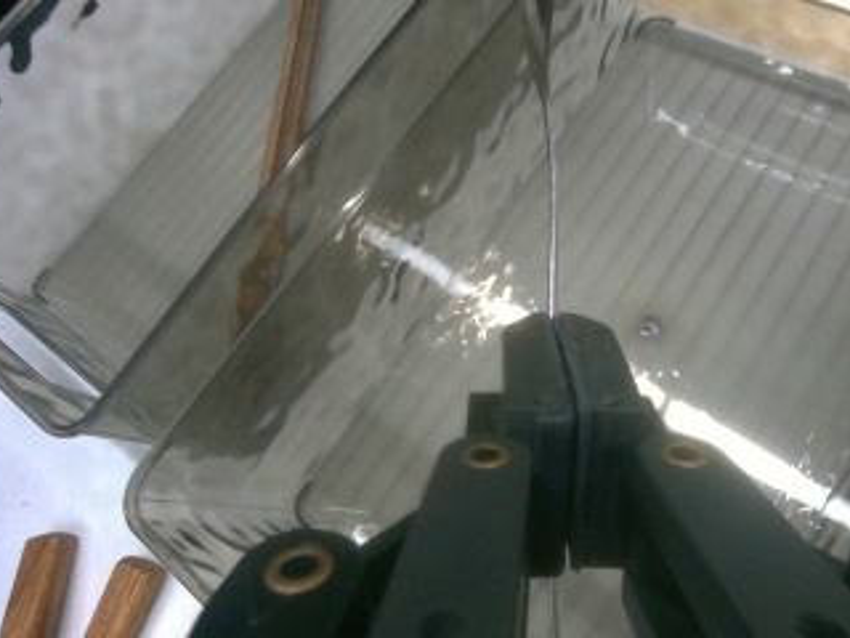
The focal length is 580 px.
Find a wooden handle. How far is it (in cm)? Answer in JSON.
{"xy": [38, 591], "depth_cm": 20.6}
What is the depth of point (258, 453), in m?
0.177
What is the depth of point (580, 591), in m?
0.182
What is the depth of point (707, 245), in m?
0.214
